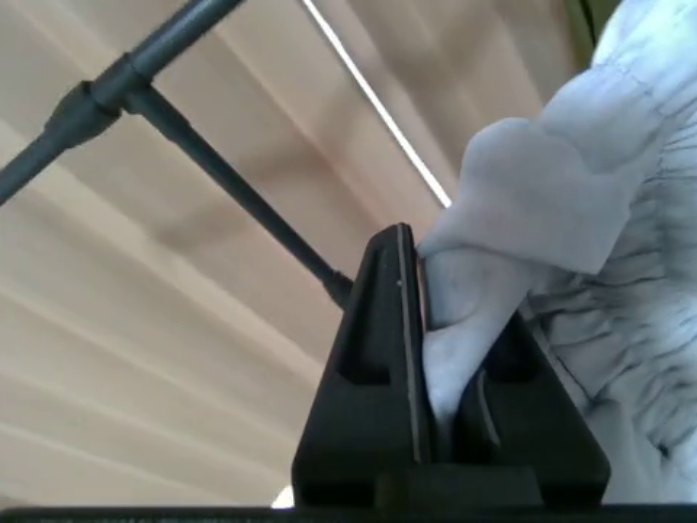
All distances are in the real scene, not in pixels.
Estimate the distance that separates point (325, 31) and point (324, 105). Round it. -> 9 cm
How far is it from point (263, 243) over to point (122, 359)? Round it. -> 38 cm
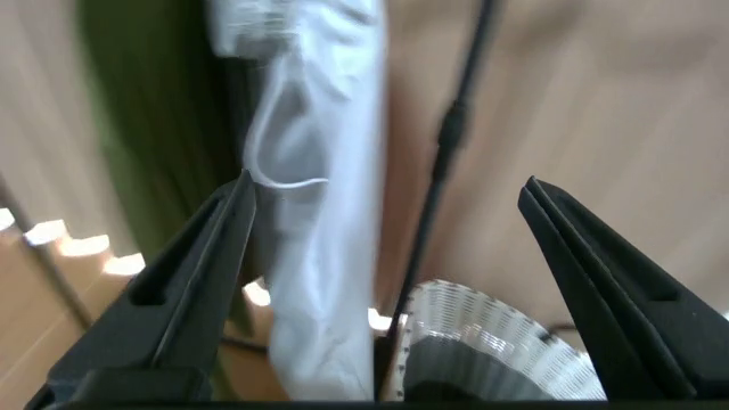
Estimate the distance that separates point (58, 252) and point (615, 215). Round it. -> 147 cm
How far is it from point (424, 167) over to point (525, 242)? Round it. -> 34 cm
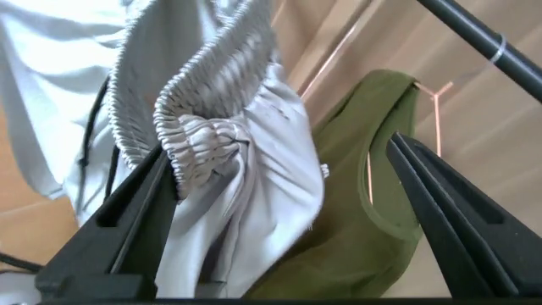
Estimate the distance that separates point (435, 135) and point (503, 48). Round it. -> 32 cm
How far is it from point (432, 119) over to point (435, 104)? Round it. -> 4 cm
